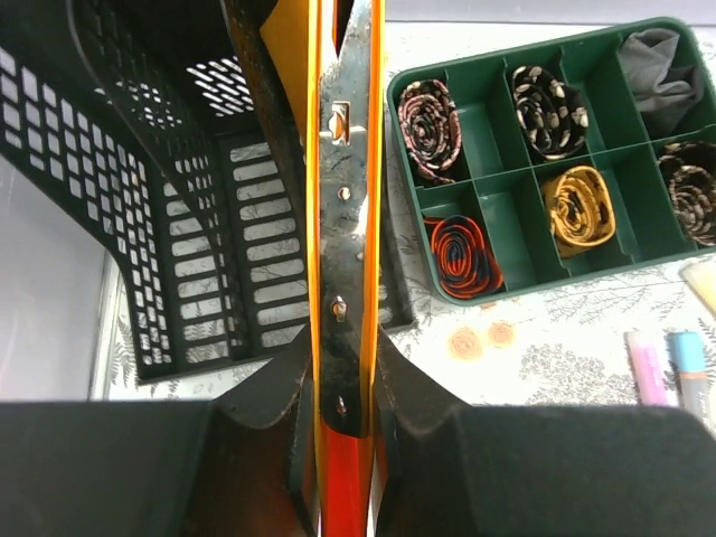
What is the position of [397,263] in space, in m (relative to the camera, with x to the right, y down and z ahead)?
(0.052, -0.010, 0.476)

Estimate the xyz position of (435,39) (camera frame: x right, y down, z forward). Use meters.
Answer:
(0.106, -0.285, 0.532)

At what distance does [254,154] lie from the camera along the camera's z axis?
0.493 meters

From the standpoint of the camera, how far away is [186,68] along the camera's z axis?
1.110ft

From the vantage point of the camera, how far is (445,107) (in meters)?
0.436

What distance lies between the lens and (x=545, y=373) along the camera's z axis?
456 millimetres

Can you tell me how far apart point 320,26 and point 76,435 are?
8.8cm

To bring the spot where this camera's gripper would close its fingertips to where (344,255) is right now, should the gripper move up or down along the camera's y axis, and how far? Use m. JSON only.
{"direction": "up", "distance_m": 0.022}

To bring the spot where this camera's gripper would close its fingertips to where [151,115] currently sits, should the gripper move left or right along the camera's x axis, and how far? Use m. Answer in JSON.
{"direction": "left", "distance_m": 0.143}

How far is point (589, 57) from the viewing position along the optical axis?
452 mm

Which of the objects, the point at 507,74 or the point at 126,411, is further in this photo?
the point at 507,74

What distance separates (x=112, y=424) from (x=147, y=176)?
1.624 ft

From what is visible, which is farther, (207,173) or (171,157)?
(207,173)

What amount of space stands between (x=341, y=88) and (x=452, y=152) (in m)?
0.356

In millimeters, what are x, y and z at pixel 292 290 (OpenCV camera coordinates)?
(-60, 19, 467)

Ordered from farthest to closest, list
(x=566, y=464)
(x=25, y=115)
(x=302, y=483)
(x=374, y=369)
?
(x=25, y=115) > (x=374, y=369) > (x=302, y=483) > (x=566, y=464)

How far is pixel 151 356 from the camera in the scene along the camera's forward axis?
0.450 meters

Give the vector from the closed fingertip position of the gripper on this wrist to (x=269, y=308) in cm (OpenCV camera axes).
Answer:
(-8.3, 2.0, 31.6)

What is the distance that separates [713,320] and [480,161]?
11.70 inches

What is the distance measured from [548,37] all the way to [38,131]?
1.778ft

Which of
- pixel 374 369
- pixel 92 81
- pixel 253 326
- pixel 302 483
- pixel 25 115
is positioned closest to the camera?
pixel 302 483

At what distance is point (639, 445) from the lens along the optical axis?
0.032 metres

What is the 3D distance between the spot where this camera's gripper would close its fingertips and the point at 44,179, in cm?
29.6

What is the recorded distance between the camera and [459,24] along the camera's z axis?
53.6cm

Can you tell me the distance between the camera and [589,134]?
486 mm

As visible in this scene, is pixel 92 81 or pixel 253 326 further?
pixel 253 326

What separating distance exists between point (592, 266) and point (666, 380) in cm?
14.3
